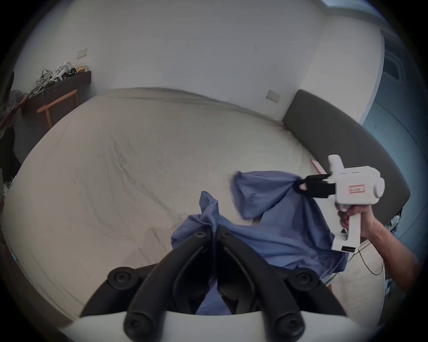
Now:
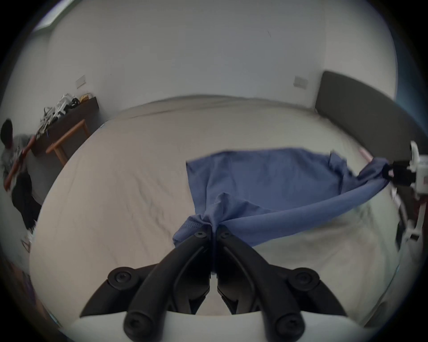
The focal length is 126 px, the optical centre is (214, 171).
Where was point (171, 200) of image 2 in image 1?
[132, 155]
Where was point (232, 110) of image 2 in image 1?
[199, 108]
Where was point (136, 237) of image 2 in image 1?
[104, 172]
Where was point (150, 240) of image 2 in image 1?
[113, 174]
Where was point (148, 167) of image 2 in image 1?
[123, 135]
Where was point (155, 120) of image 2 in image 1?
[136, 104]
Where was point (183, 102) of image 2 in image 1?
[163, 94]
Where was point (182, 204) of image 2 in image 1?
[138, 158]
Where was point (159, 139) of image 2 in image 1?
[135, 118]
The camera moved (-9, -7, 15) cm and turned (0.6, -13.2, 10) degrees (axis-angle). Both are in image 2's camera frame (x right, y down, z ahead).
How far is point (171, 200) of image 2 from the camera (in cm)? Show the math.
Match in image 1: (132, 155)
Lens distortion: too large to triangulate
Estimated depth ≈ 25.1 cm
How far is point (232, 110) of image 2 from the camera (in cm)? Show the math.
Match in image 1: (199, 108)
Lens distortion: too large to triangulate
Estimated depth ≈ 63.6 cm
